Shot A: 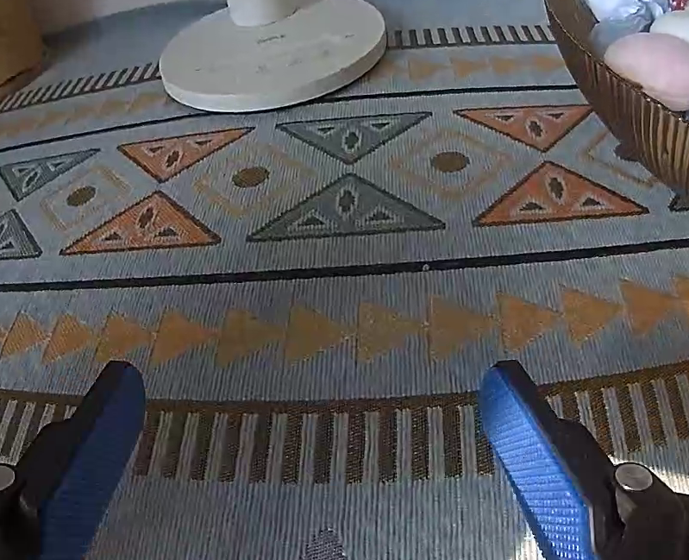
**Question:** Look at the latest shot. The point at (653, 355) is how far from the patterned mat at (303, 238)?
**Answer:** 0.154 metres.

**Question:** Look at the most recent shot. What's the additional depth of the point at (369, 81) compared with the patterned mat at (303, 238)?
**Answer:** 0.077 metres.

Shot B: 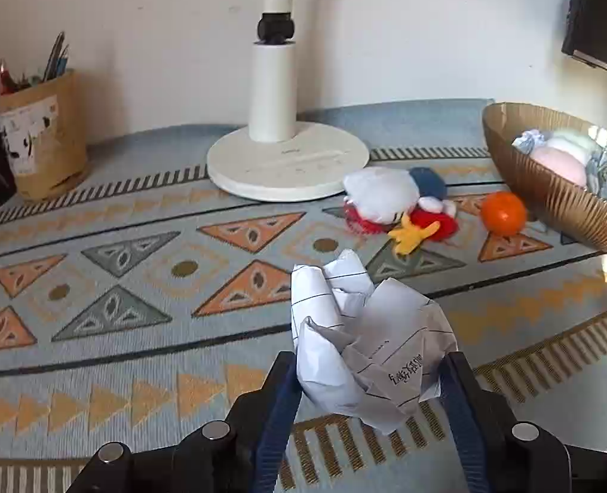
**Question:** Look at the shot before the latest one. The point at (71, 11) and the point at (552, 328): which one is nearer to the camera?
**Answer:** The point at (552, 328).

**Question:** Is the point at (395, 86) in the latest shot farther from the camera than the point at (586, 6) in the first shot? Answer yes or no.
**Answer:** Yes.

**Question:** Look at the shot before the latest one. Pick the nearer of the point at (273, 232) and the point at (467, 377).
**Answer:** The point at (467, 377).

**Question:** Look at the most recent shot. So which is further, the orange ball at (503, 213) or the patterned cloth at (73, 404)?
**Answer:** The orange ball.

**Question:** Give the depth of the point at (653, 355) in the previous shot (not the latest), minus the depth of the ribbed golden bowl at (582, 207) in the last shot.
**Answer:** -0.033 metres.

